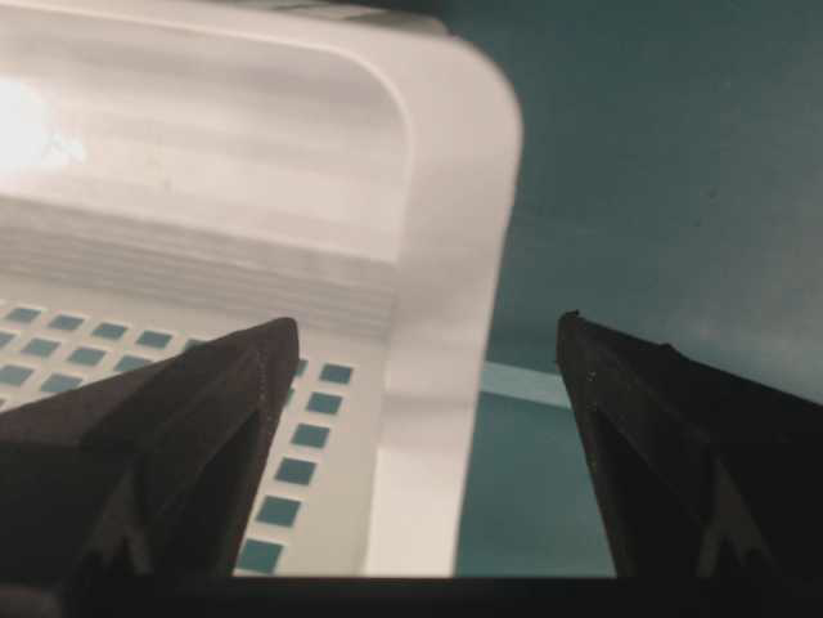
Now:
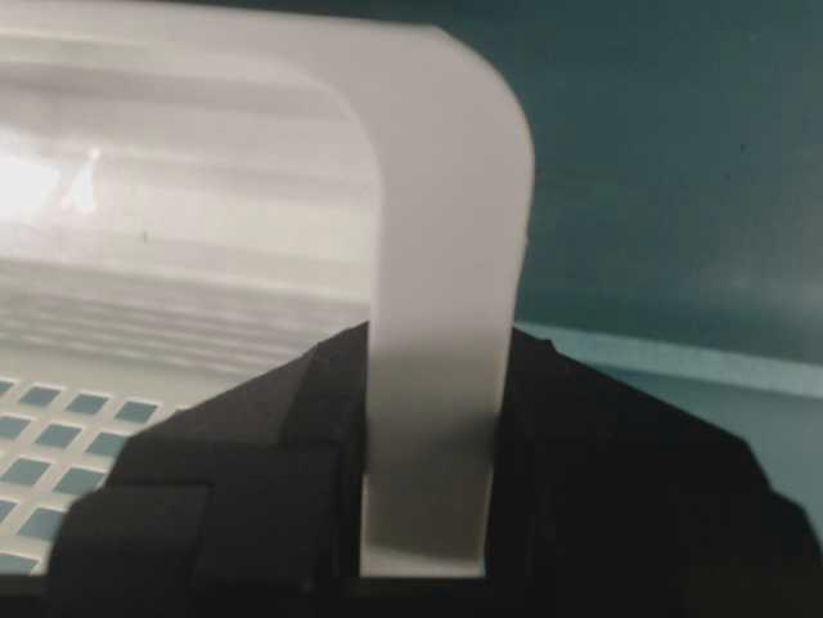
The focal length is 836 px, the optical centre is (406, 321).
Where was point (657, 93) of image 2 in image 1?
[608, 135]
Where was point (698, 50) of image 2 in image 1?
[652, 94]
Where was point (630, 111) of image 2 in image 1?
[580, 151]
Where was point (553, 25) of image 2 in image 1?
[504, 59]
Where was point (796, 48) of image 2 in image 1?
[750, 97]
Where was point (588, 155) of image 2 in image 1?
[535, 193]
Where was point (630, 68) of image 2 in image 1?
[582, 108]
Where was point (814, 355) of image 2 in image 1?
hidden
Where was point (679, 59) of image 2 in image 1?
[632, 102]
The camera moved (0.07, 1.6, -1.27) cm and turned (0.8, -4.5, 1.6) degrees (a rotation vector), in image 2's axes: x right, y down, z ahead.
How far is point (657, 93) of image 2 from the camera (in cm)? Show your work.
Match in image 1: (608, 135)
Lens distortion: small
Without the rotation = (608, 135) rotated by (-0.8, 4.5, -1.6) degrees = (673, 137)
Parallax in y = 137 - 93 = 44 px
Pixels from centre = 137 - 321 = -184 px
Depth = (focal length * move down - pixels from centre * move ahead) / parallax = (836 * 1.6 - (-184) * (-1.27)) / 44 = (1337.6 - 233.68) / 44 = 1103.92 / 44 = 25.1 cm
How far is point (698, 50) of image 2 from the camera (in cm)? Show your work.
Match in image 1: (652, 94)
Lens distortion: small
Without the rotation = (652, 94) rotated by (-0.8, 4.5, -1.6) degrees = (718, 93)
Parallax in y = 93 - 50 = 43 px
Pixels from centre = 93 - 321 = -228 px
Depth = (focal length * move down - pixels from centre * move ahead) / parallax = (836 * 1.6 - (-228) * (-1.27)) / 43 = (1337.6 - 289.56) / 43 = 1048.04 / 43 = 24.4 cm
